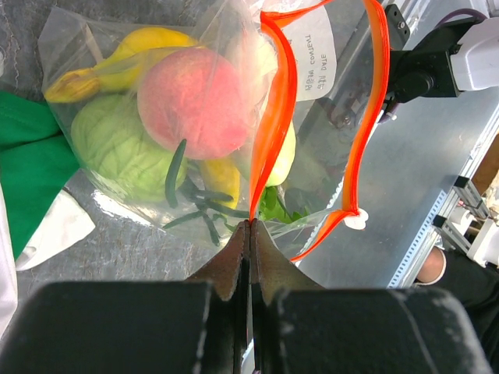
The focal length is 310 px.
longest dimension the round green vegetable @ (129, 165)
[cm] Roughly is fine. Roughly 9 cm.
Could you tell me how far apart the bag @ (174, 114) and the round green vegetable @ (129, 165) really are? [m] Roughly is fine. Somewhere around 0.06 m.
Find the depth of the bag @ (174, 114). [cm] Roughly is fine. 19 cm or so.
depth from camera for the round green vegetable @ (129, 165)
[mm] Approximately 216 mm.
